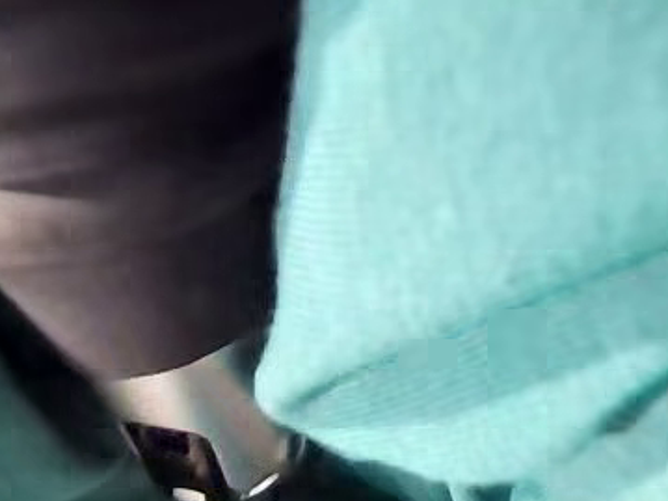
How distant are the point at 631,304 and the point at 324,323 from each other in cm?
3.8

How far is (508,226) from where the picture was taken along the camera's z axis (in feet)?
0.222

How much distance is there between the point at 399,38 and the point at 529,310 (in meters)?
0.037

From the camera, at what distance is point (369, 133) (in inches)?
2.53

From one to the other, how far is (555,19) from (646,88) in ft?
0.042

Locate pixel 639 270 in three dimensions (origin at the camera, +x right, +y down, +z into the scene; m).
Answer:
(0.038, 0.003, 0.068)

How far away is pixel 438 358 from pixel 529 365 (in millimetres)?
11

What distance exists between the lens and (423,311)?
6.9cm

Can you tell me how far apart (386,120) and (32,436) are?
0.254 ft

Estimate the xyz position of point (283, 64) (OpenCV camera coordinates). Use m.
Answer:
(-0.006, -0.023, 0.069)

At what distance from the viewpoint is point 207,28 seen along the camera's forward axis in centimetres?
6.5

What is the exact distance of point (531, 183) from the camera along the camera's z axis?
0.067 meters

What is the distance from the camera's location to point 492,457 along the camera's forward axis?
0.068 m

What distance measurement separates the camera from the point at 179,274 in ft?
0.256

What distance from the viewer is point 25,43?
0.196 ft

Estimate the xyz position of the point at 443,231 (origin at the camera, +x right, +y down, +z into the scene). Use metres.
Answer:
(0.014, -0.002, 0.069)

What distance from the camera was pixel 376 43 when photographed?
67mm
